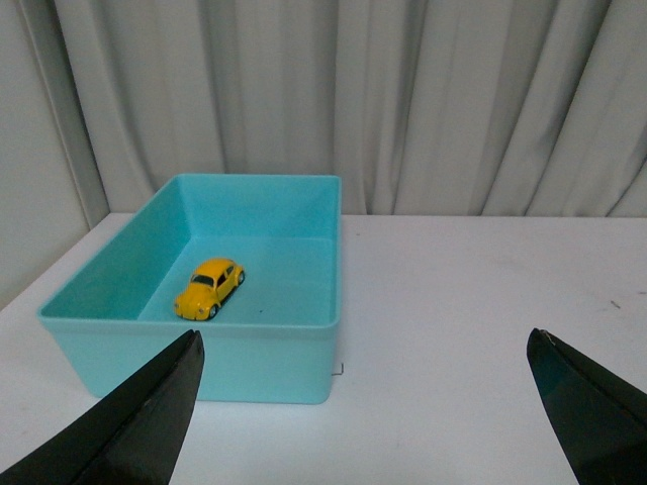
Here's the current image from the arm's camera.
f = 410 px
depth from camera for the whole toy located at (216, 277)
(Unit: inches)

Approximately 17.8 in

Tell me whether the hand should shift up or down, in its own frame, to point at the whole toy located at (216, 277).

Down

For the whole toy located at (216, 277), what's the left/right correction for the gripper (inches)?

5.0 in left

